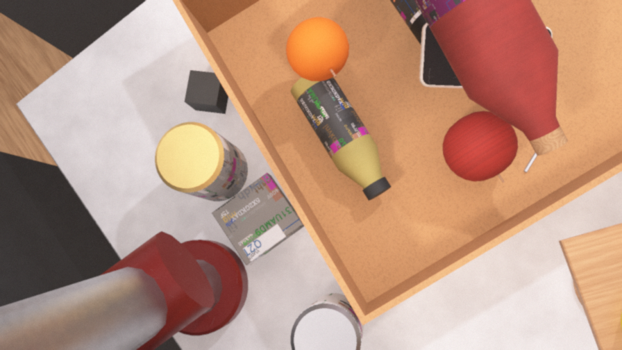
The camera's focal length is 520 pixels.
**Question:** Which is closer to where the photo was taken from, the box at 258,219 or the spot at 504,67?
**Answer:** That would be the spot at 504,67.

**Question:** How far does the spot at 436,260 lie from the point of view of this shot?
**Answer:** Somewhere near 0.594 m.

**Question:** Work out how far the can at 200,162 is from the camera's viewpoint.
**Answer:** Estimated at 0.532 m.

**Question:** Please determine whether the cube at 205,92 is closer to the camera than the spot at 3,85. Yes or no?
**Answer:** yes

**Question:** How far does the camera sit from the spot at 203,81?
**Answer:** The depth is 0.620 m.

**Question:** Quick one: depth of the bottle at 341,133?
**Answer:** The camera is 0.575 m from the bottle at 341,133.

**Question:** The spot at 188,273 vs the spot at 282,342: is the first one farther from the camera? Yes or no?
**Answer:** no

